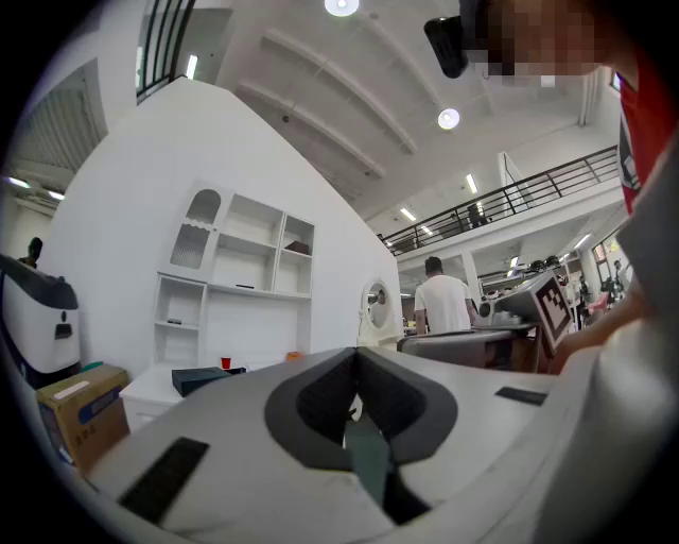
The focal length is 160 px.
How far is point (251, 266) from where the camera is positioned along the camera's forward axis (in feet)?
3.730

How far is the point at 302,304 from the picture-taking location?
1.230 meters

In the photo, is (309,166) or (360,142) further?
(360,142)

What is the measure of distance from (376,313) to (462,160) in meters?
5.791

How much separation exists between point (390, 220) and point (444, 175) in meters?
2.775

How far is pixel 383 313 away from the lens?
203.8 cm

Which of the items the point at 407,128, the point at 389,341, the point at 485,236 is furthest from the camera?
the point at 407,128

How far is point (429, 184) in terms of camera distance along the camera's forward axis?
478.1 cm

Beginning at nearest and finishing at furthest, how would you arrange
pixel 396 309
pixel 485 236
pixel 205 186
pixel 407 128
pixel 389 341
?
pixel 205 186, pixel 389 341, pixel 396 309, pixel 485 236, pixel 407 128

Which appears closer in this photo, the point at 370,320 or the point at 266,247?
the point at 266,247

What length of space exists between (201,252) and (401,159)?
21.371ft

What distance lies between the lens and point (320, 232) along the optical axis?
1677mm

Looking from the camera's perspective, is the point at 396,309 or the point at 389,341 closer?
the point at 389,341

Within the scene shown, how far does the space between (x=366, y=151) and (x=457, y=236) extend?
13.394ft

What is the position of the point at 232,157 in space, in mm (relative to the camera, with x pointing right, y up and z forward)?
(-1037, 1061, 1151)

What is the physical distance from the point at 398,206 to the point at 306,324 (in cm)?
625.0

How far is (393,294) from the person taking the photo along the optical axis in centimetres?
235.5

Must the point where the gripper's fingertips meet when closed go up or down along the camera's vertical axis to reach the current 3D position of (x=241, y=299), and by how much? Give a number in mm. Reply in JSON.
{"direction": "down", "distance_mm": 155}

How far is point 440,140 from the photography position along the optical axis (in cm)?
412.4

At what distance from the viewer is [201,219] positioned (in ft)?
2.595

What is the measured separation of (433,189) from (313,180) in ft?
17.598

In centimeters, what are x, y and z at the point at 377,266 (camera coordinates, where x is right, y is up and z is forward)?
(48.8, 5.7, 224.3)

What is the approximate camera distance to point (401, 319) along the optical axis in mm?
2325

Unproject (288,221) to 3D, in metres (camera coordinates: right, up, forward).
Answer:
(-0.447, 0.398, 1.240)

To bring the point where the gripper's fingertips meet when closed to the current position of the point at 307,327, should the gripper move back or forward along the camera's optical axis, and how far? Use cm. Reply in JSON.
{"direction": "forward", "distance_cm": 100.5}

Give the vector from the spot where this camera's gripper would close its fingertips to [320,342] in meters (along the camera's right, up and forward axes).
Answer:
(-0.205, -0.600, 1.251)

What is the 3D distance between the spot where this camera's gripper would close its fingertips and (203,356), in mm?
1141
